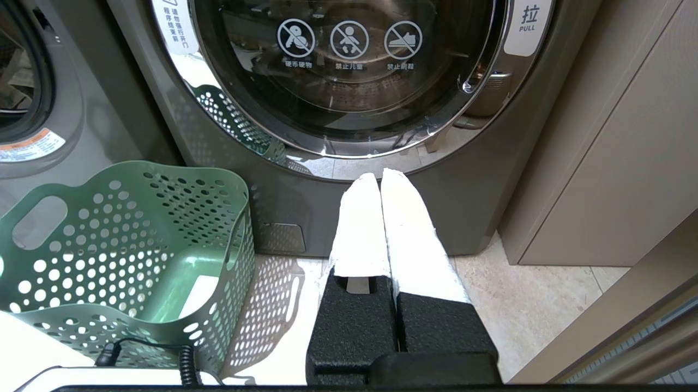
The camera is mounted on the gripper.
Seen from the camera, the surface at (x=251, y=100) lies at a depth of 551 millimeters.
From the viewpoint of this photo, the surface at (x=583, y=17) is 469 millimeters away.
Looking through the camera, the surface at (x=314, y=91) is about 542 millimeters away.
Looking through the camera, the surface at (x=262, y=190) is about 709 millimeters away.
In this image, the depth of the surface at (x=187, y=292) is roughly 823 millimeters.
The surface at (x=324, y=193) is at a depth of 707 millimeters.
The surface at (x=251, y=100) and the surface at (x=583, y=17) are 479 millimeters apart.
